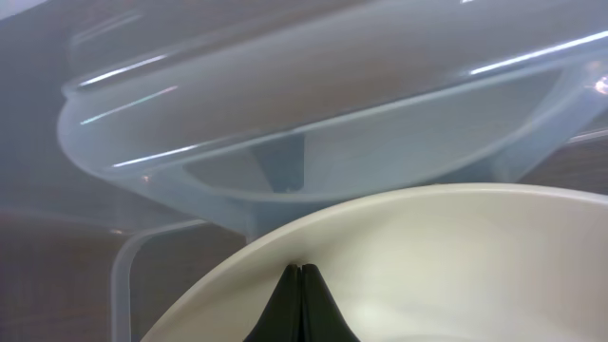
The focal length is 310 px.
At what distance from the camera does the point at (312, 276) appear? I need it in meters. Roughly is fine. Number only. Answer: 0.08
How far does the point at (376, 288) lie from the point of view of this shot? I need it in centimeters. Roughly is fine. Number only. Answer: 11
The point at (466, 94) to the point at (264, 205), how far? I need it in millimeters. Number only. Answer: 106
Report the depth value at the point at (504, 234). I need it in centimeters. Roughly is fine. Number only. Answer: 10
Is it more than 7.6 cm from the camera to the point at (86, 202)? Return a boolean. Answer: true
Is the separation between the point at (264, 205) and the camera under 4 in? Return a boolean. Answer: false
